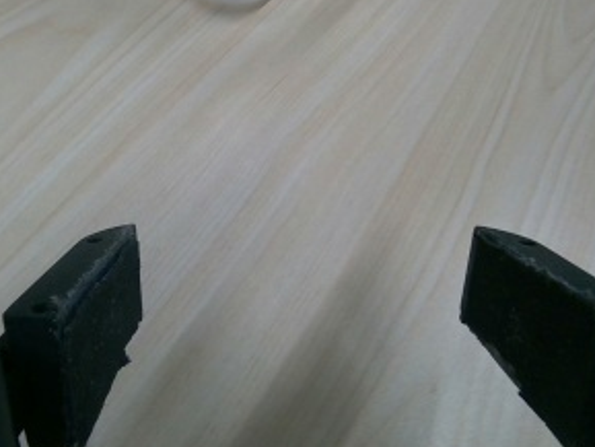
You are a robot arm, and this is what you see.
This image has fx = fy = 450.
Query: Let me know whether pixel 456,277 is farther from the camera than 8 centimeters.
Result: yep
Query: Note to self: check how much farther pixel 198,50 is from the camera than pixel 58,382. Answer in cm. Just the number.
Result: 11.3
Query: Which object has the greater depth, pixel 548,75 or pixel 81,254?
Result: pixel 548,75
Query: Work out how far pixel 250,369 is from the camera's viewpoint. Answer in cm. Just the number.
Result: 12.3
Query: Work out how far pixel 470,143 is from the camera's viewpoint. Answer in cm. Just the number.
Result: 17.7
